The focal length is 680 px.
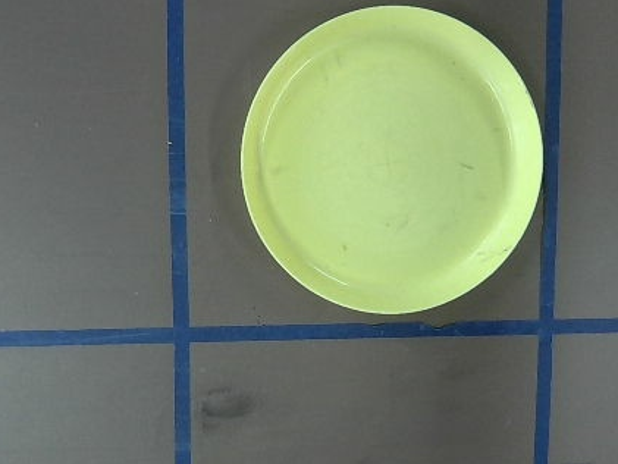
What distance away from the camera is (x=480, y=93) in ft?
1.41

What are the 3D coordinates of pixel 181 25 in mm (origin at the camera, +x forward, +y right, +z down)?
(411, -78, -125)

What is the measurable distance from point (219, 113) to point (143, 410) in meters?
0.19

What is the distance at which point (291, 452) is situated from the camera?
1.460 ft

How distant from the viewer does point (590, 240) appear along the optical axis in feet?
1.48

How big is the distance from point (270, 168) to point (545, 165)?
0.18 meters

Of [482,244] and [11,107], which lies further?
[482,244]

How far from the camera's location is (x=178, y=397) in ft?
1.42

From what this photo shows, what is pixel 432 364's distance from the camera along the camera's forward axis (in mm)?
449

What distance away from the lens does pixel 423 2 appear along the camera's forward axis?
1.393 feet

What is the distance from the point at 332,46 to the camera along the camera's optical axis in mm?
415

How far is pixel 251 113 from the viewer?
1.340 feet

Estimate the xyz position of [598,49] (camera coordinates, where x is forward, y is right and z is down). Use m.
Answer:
(0.439, 0.186, -0.117)

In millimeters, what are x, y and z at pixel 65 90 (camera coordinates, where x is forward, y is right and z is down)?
(408, -147, -86)

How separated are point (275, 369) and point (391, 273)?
0.10 m

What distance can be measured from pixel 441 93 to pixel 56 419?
1.045 ft

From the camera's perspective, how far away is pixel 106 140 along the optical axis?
0.41 meters

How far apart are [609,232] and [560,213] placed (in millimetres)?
37

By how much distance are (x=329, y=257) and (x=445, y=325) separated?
90mm
